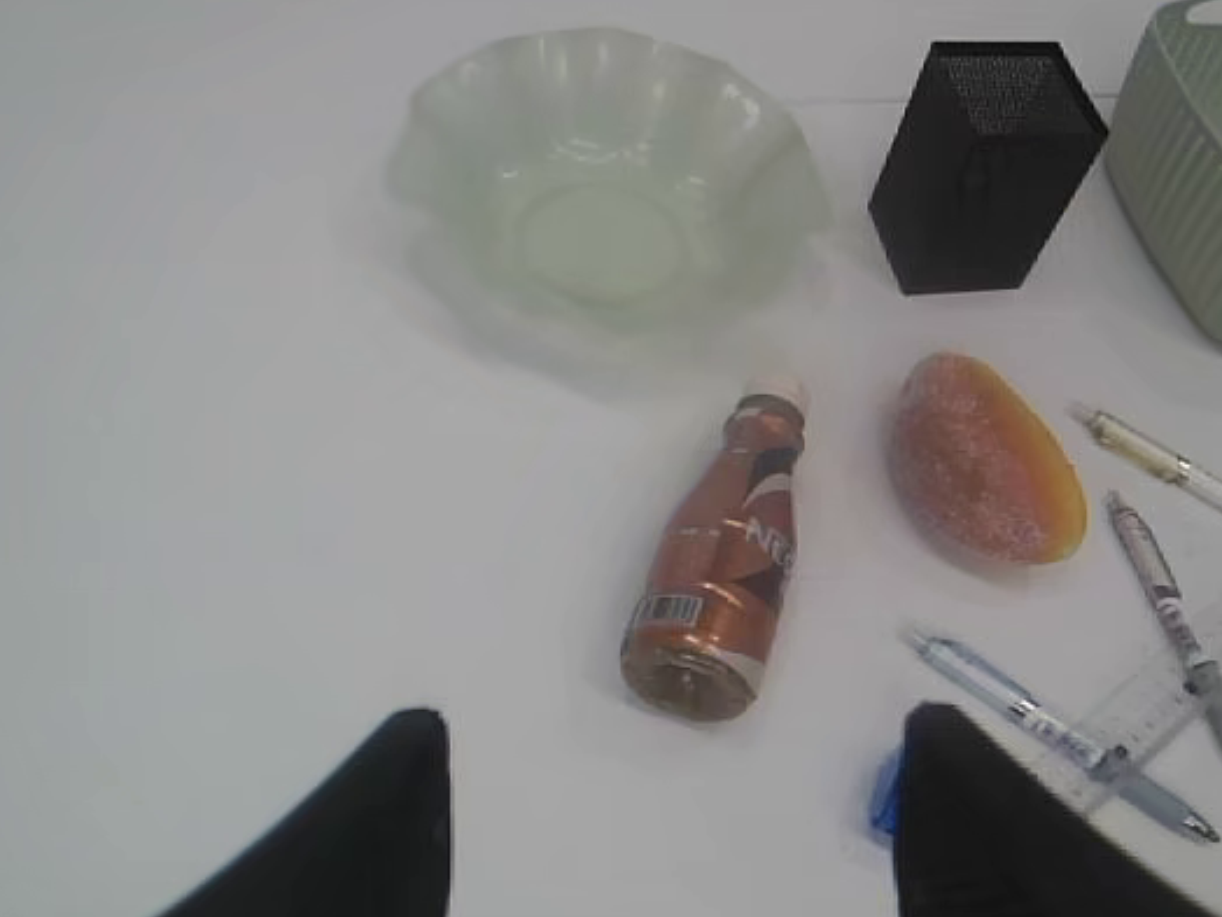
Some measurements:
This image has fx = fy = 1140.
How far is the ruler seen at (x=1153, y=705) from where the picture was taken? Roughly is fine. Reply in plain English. Estimated at 50 cm.
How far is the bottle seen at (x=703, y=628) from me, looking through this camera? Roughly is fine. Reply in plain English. About 43 cm.
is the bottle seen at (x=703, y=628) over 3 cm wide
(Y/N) Y.
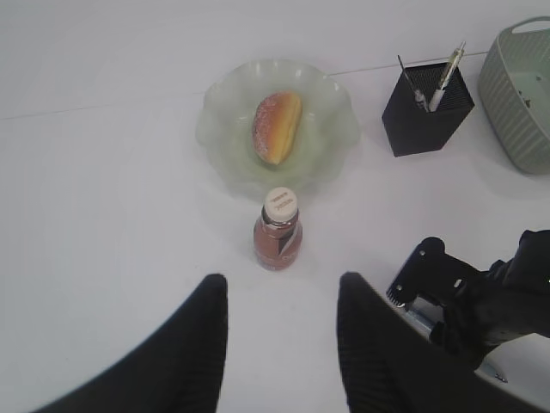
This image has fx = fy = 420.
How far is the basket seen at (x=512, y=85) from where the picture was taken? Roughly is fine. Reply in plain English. Estimated at 56 cm.
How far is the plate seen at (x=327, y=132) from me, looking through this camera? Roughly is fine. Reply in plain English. About 61 cm.
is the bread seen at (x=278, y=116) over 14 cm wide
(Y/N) N.
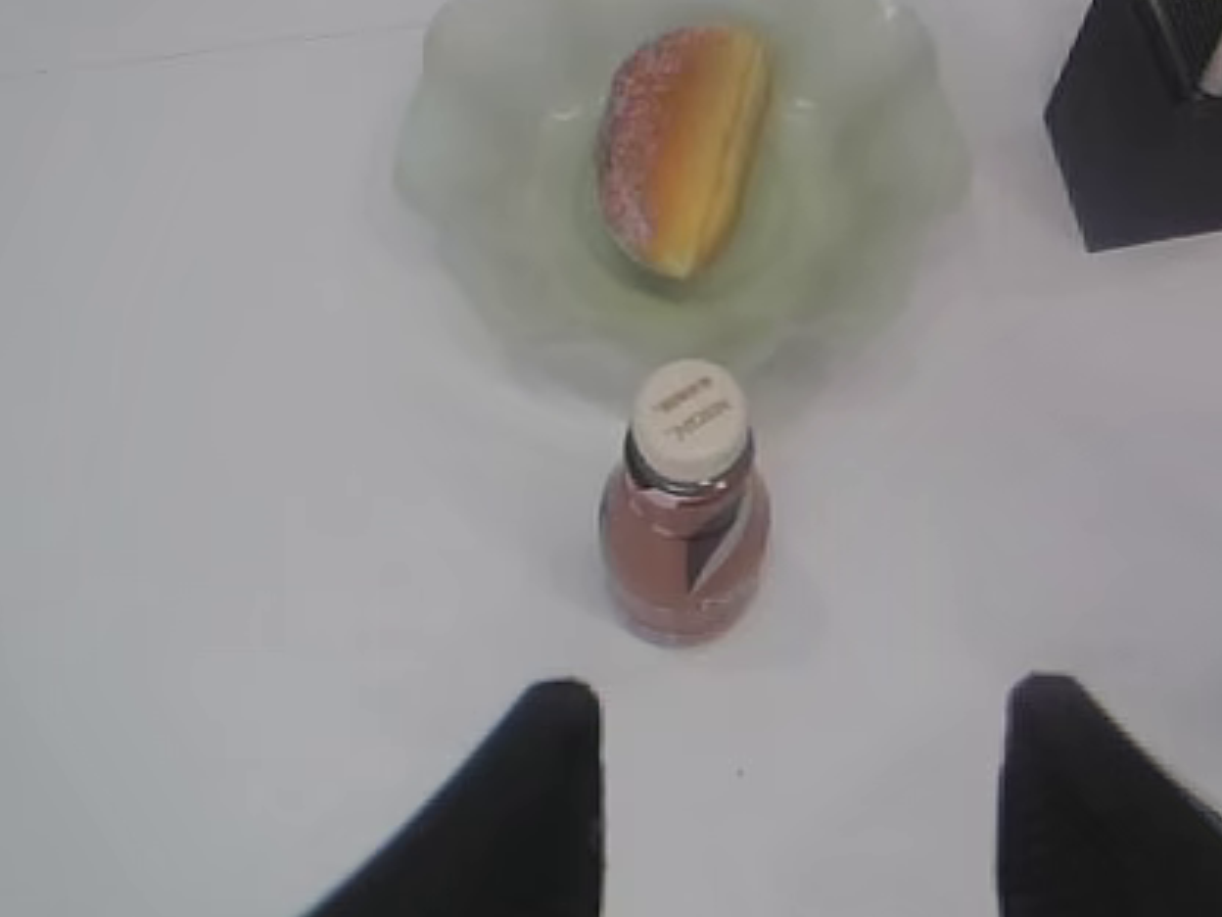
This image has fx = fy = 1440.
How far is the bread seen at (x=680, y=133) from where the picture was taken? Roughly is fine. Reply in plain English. Estimated at 55 cm.
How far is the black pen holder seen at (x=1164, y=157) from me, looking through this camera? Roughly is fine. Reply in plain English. About 55 cm.
